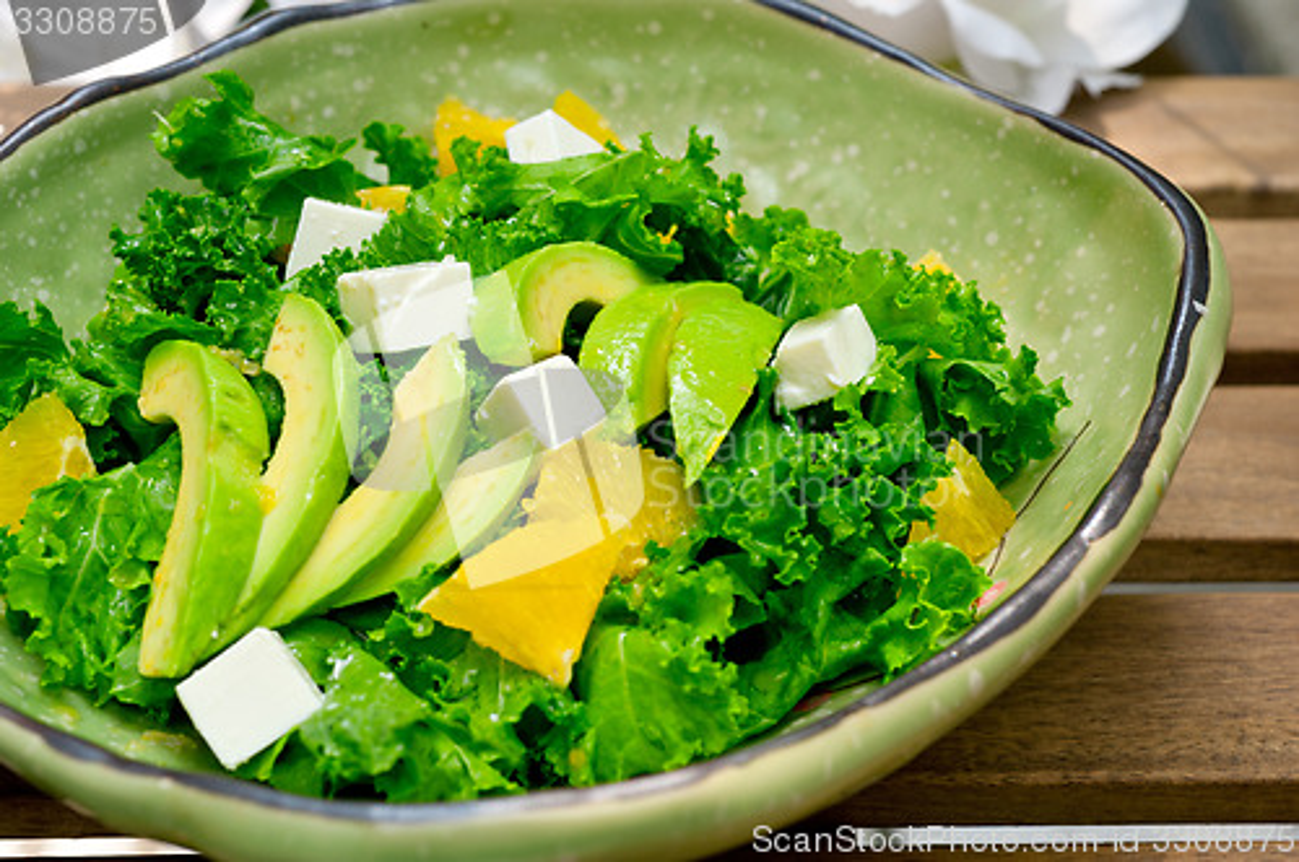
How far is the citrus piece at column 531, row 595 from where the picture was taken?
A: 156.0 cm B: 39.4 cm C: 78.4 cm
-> B
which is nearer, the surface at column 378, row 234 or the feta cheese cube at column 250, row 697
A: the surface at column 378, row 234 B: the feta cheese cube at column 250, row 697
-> B
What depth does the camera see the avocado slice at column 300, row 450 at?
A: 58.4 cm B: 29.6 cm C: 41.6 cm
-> C
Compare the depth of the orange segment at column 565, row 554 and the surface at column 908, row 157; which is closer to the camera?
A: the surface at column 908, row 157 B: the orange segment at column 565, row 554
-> B
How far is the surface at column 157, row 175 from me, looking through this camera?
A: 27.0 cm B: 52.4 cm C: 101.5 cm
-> B
